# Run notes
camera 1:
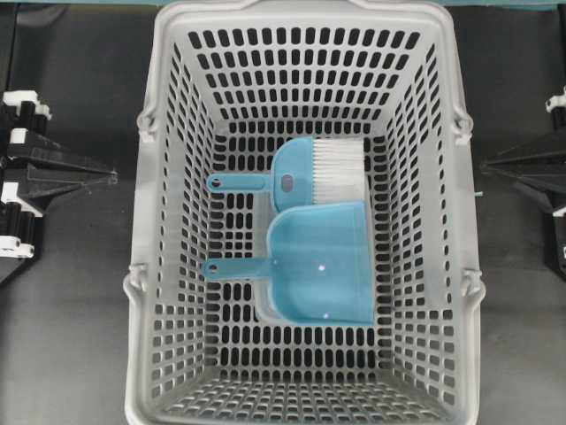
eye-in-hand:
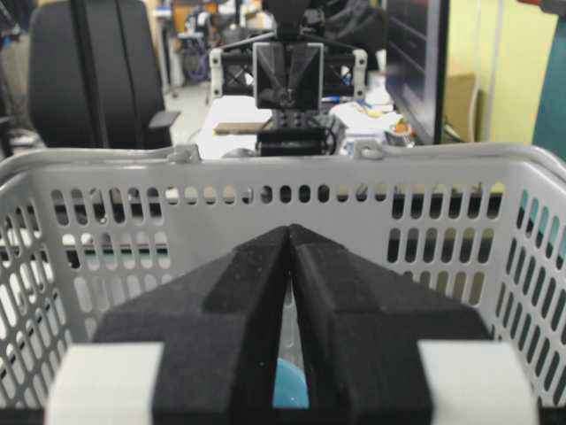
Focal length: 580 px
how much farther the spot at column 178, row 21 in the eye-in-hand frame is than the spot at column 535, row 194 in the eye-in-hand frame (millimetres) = 3814
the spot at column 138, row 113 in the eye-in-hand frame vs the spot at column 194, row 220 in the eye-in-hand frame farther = spot at column 138, row 113 in the eye-in-hand frame
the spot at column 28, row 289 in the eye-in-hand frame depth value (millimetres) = 430
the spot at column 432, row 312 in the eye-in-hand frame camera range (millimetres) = 85
